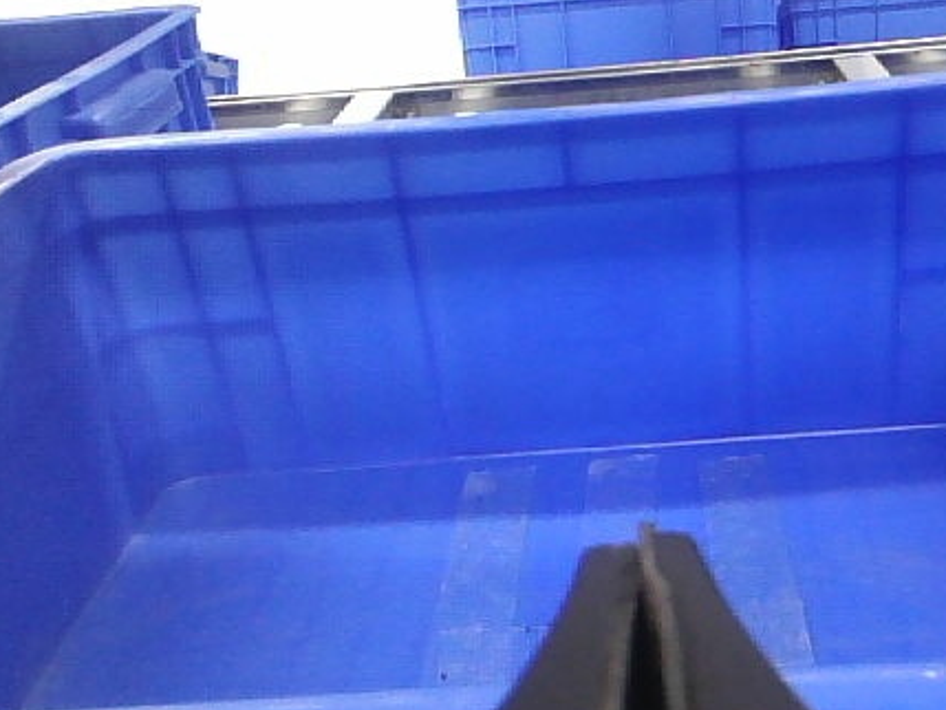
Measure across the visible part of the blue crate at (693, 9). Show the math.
True span ≈ 43.2 cm
Opposite edges: (460, 31), (777, 4)
Apparent span = √((777 − 460)² + (31 − 4)²) = 318 px
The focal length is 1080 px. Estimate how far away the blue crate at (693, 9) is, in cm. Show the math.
Distance = focal length × true span ÷ apparent span = 1080 × 43.2 ÷ 318 = 146.7 cm
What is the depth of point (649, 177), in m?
0.439
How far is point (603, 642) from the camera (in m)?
0.090
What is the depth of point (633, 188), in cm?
44.1
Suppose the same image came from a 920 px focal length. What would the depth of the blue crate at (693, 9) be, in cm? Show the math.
Distance = focal length × true span ÷ apparent span = 920 × 43.2 ÷ 318 = 125.0 cm
